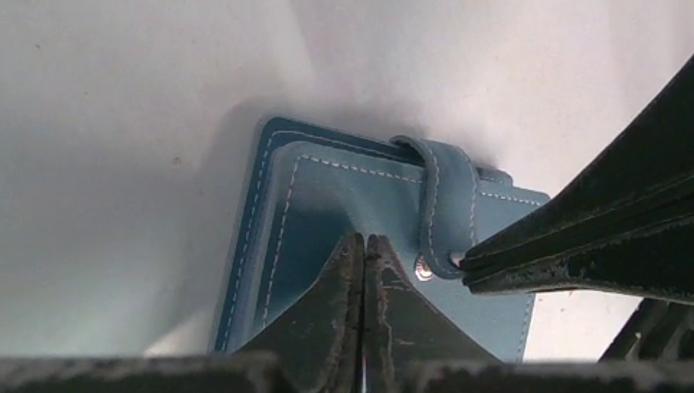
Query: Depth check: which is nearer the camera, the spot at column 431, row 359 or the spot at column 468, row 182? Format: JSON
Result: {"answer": "spot at column 431, row 359"}
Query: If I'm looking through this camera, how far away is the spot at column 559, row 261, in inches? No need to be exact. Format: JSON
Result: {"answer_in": 5}
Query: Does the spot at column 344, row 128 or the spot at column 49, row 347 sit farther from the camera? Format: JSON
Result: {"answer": "spot at column 344, row 128"}
